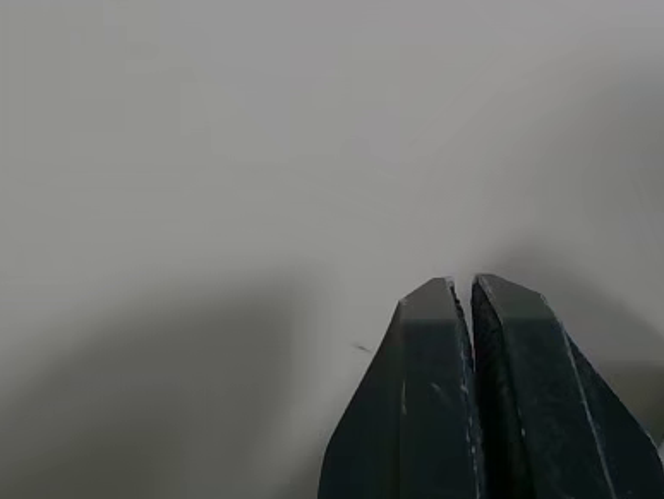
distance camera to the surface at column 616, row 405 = 6.6 centimetres
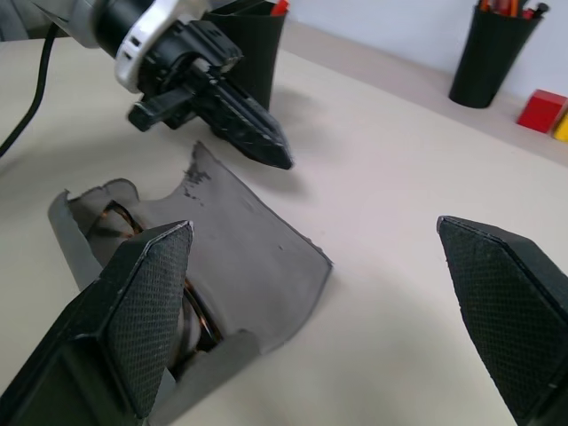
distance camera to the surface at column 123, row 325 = 6.2 centimetres
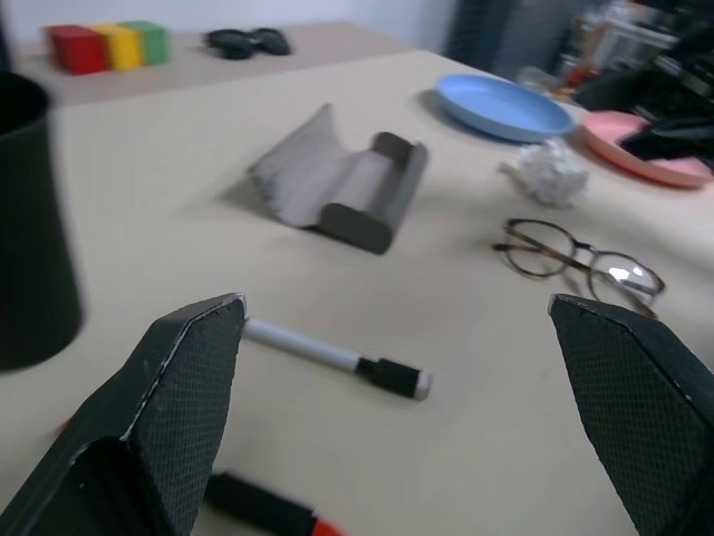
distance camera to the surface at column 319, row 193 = 36.6 centimetres
